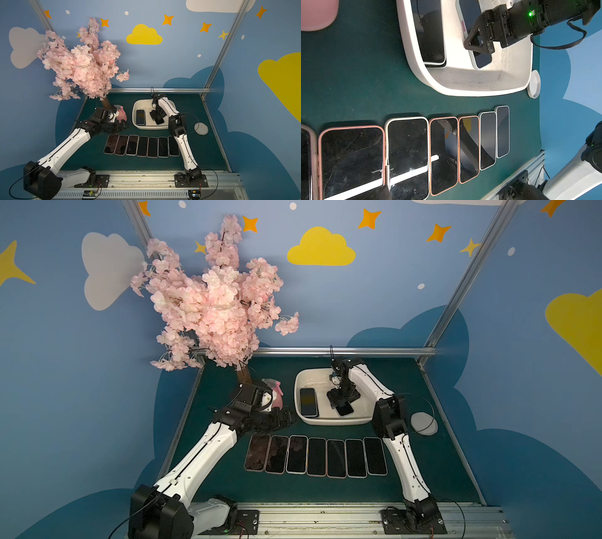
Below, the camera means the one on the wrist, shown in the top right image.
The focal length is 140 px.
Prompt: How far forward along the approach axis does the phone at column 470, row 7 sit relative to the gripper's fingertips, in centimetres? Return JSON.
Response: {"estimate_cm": 32.1}

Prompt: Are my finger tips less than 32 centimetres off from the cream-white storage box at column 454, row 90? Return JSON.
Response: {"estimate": true}

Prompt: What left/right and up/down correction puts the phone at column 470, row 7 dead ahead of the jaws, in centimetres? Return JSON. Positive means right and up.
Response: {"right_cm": 3.1, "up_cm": 13.5}

